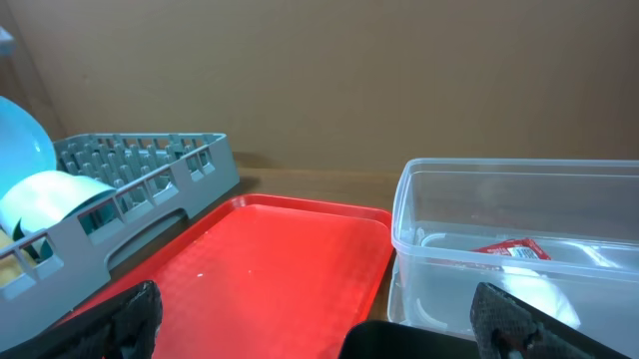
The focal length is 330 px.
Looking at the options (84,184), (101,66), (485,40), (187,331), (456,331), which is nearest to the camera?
(456,331)

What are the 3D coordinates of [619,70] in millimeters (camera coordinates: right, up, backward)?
(414, 148, -439)

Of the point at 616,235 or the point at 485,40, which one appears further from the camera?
the point at 485,40

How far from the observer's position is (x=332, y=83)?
1.914 ft

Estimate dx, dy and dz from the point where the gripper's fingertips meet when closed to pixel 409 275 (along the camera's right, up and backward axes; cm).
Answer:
(7.7, -4.5, -17.2)

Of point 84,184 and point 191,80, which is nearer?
point 84,184

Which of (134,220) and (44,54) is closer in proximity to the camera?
(134,220)

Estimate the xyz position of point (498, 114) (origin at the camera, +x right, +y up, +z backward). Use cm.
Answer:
(29.1, 10.3, -51.3)

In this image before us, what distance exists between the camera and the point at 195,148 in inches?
25.62

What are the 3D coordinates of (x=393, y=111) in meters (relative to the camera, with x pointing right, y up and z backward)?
(0.136, 0.118, -0.568)

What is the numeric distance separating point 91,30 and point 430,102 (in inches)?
29.49

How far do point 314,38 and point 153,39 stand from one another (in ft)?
1.180

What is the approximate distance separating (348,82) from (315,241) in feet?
0.967

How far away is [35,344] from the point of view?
0.194 feet

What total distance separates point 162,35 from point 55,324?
1.808 ft

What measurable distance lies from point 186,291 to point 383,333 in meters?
0.241

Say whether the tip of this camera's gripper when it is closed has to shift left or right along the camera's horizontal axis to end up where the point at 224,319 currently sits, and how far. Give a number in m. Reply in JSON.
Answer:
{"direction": "left", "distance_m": 0.096}

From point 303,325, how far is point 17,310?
1.000 feet

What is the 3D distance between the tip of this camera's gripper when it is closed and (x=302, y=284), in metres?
0.286

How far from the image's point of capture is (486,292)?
0.087 metres

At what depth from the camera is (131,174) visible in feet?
2.240

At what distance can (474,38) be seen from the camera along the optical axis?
48.1cm

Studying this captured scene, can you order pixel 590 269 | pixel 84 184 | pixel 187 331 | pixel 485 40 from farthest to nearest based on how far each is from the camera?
pixel 485 40 > pixel 84 184 > pixel 187 331 > pixel 590 269

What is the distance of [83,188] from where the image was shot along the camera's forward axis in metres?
0.404

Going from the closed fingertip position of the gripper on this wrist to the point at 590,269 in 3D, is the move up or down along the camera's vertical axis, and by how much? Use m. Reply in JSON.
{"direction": "down", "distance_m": 0.023}

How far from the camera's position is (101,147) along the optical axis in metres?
0.722

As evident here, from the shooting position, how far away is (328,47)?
1.835 feet
